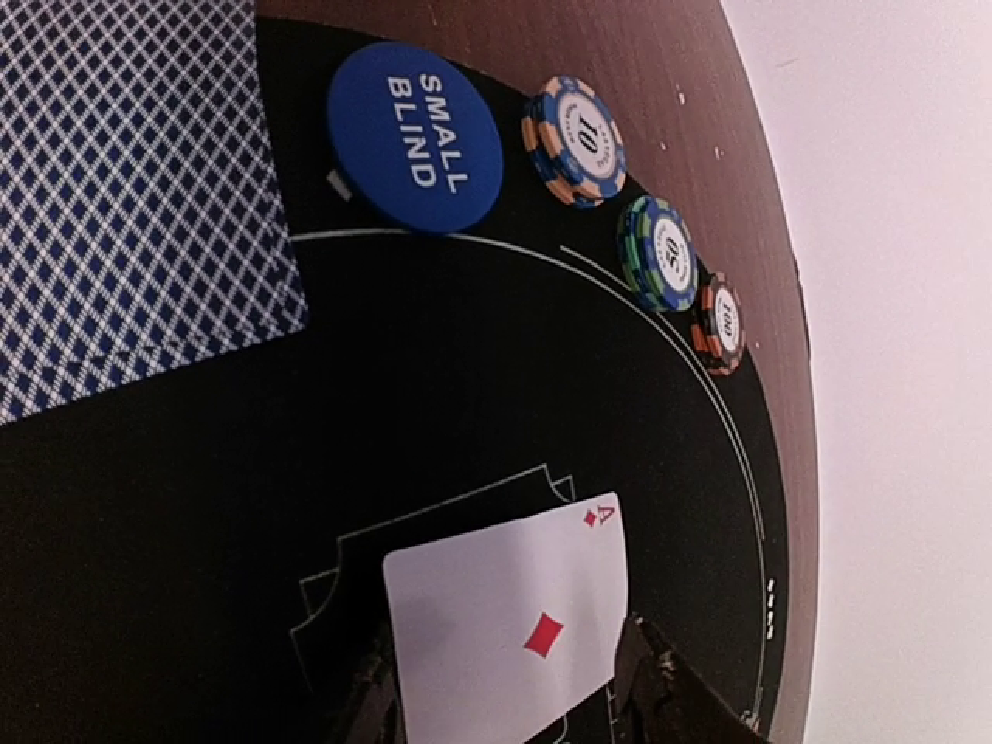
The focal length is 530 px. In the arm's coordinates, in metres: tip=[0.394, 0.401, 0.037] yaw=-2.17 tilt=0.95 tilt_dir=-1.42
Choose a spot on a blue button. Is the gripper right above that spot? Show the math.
Blue button: at (414, 138)
Spot straight below the gripper: (454, 630)
Error right in the image ≈ -0.017 m
Error up in the image ≈ 0.106 m
Image right, in the arm's axes = (cos(yaw), sin(yaw)) = (cos(-2.17), sin(-2.17)) = (-0.564, -0.826)
Image up, in the arm's axes = (-sin(yaw), cos(yaw)) = (0.826, -0.564)
Move = error right * image right + error up * image up = -0.017 * (-0.564, -0.826) + 0.106 * (0.826, -0.564) = (0.097, -0.046) m
New position = tip + move = (0.394, 0.401) + (0.097, -0.046) = (0.491, 0.355) m
Length of the move = sqrt(0.097^2 + (-0.046)^2) = 0.107 m
Lined up (within 0.02 m)? 0.107 >= 0.02, so no
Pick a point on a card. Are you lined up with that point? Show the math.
Card: at (507, 613)
Spot straight below the gripper: (454, 630)
Error right in the image ≈ 0.015 m
Error up in the image ≈ 0.001 m
Image right, in the arm's axes = (cos(yaw), sin(yaw)) = (cos(-2.17), sin(-2.17)) = (-0.564, -0.826)
Image up, in the arm's axes = (-sin(yaw), cos(yaw)) = (0.826, -0.564)
Move = error right * image right + error up * image up = 0.015 * (-0.564, -0.826) + 0.001 * (0.826, -0.564) = (-0.008, -0.013) m
New position = tip + move = (0.394, 0.401) + (-0.008, -0.013) = (0.386, 0.388) m
Length of the move = sqrt((-0.008)^2 + (-0.013)^2) = 0.015 m
Lined up (within 0.02 m)? 0.015 < 0.02, so yes
